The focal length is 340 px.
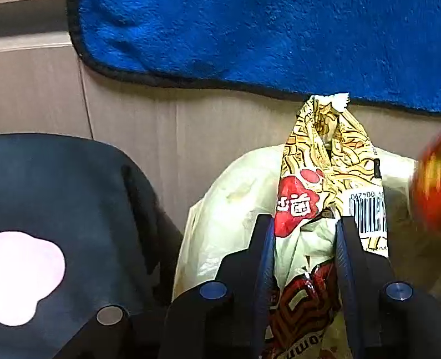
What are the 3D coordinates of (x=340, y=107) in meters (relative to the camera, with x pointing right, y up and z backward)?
(0.047, 0.028, -0.127)

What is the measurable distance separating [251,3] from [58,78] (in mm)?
133

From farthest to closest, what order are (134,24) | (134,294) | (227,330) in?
(134,294) → (134,24) → (227,330)

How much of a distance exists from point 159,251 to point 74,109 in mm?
124

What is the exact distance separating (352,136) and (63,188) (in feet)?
0.61

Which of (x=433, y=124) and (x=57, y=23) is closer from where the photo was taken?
(x=57, y=23)

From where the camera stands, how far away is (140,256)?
0.22 metres

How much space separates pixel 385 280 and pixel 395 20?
0.620 ft

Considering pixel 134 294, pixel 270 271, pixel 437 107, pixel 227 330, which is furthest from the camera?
pixel 437 107

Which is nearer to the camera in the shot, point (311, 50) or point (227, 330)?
point (227, 330)

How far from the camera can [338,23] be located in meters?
0.19

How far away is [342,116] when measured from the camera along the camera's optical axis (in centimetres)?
12.8

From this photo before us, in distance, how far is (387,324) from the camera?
0.07 m

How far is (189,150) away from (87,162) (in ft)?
0.27

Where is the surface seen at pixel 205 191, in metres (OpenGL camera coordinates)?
(-0.014, -0.011, -0.306)

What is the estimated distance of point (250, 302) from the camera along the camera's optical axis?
0.08 meters

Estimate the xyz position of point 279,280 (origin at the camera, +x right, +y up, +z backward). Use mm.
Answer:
(18, -34, -109)

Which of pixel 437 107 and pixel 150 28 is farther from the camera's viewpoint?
pixel 437 107

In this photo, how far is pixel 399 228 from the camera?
267 millimetres

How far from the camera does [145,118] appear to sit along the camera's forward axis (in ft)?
0.78

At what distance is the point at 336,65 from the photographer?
8.44 inches

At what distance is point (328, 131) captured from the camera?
12.7cm

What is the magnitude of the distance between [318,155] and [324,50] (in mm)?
114
